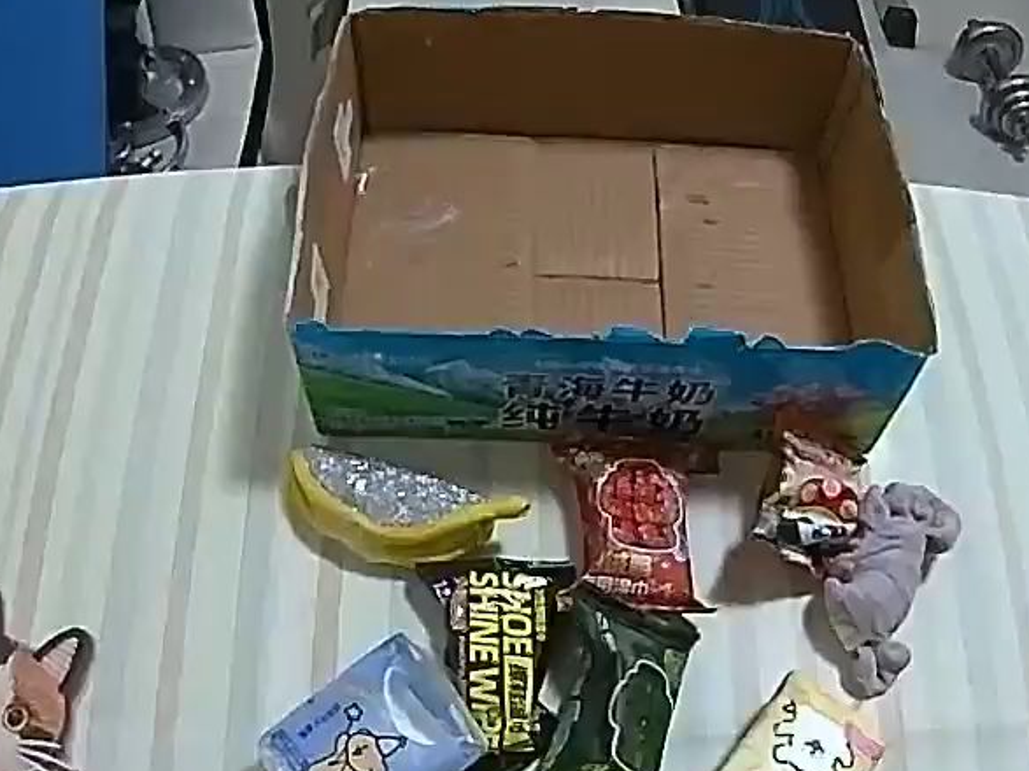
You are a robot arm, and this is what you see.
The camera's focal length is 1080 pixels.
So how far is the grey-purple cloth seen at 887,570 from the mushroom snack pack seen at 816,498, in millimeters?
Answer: 56
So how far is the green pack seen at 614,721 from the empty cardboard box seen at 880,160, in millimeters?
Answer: 368
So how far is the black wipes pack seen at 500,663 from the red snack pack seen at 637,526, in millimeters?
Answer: 102
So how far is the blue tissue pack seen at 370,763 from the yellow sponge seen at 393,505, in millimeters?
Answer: 142
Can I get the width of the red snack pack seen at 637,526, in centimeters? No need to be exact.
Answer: 6
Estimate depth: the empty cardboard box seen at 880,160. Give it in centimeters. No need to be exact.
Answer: 59
